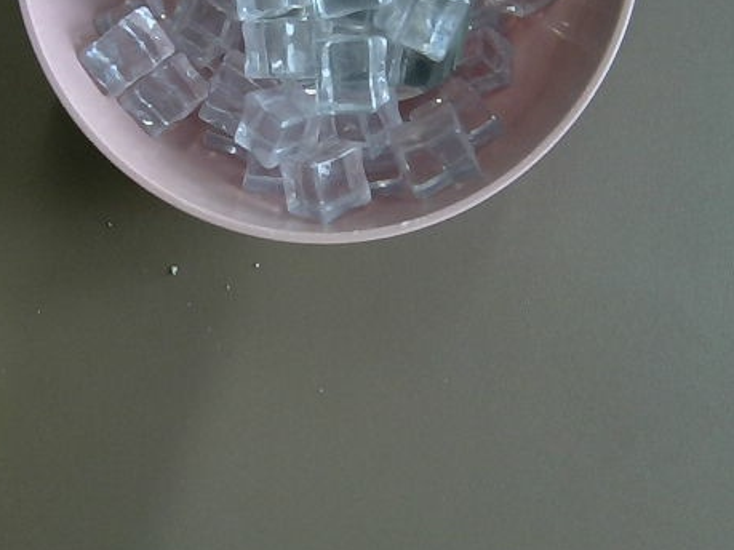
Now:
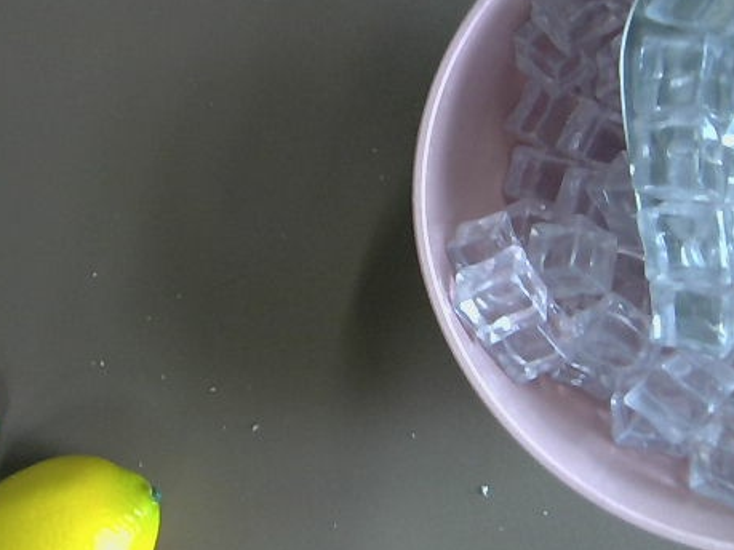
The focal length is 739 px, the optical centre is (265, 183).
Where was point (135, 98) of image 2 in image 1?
out of view
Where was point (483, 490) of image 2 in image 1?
[173, 269]
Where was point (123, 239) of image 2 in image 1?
out of view
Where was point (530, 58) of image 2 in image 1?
out of view
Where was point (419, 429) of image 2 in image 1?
[116, 219]
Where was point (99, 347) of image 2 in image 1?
out of view
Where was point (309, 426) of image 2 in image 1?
[15, 222]
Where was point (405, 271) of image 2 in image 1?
hidden
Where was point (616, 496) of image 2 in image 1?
[199, 202]
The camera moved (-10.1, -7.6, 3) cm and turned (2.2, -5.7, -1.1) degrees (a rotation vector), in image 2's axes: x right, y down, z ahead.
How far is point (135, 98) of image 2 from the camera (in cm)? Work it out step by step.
Match in image 1: out of view, so can't triangulate
Estimated depth ≈ 34.1 cm
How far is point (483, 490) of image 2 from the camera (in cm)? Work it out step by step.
Match in image 1: (173, 269)
Lens distortion: small
With the camera's turn undone = (173, 269) rotated by (-2.2, 5.7, 1.1) degrees = (245, 296)
Disparity in x = 245 - 483 = -238 px
Pixels from centre = 245 - 265 = -20 px
Depth = (focal length × move right - pixels from centre × move ahead) / disparity = (739 × (-10.1) - (-20) × 3) / (-238) = (-7463.9 - (-60)) / (-238) = -7403.9 / (-238) = 31.1 cm
